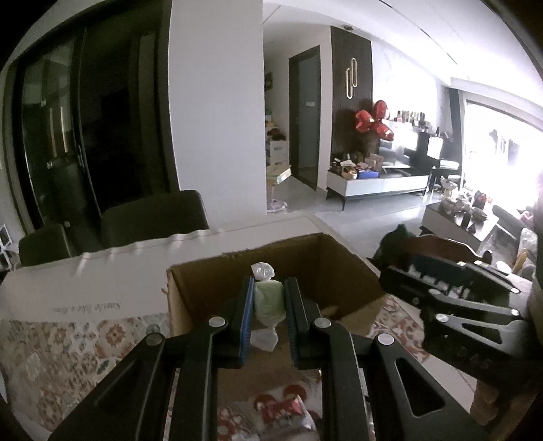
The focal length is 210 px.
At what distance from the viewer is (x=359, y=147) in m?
2.402

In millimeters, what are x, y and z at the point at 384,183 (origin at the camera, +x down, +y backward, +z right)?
(-606, -2346, 1491)

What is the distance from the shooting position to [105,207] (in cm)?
120.4

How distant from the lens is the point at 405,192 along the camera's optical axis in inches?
102.42

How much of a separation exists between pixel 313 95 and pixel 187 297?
3.020 metres

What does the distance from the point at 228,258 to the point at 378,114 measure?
9.358 ft

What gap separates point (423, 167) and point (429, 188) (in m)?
0.409

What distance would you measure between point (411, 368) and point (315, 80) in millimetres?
3103

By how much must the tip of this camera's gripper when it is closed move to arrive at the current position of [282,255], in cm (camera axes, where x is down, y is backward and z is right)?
(0.1, -16.6, 1.9)

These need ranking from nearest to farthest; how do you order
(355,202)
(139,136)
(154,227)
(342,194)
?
(154,227)
(139,136)
(342,194)
(355,202)

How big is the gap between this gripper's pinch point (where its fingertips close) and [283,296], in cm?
1.5

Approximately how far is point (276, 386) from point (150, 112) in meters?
1.482

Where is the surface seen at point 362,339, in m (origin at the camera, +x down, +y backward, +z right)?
(0.047, -0.075, 0.040)

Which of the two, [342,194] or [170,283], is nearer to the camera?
[170,283]

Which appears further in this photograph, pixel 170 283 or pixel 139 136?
pixel 139 136

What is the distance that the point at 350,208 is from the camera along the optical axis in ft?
7.926

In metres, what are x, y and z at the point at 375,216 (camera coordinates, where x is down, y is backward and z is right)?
(-0.172, -2.251, 1.267)

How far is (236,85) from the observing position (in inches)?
40.91

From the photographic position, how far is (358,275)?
251mm

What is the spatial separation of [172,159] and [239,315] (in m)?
1.282

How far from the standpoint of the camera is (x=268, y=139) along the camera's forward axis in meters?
3.445

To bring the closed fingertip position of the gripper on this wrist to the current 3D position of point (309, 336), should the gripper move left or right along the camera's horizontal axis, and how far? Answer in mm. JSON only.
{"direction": "right", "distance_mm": 17}

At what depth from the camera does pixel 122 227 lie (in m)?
0.546

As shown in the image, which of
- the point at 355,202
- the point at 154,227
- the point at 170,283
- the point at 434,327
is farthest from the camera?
the point at 355,202

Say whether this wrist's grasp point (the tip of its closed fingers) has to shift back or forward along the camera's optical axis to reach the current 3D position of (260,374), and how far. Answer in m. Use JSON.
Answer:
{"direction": "forward", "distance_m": 0.043}

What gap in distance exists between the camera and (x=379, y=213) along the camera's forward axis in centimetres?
231.8

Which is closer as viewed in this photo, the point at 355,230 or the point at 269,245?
the point at 269,245
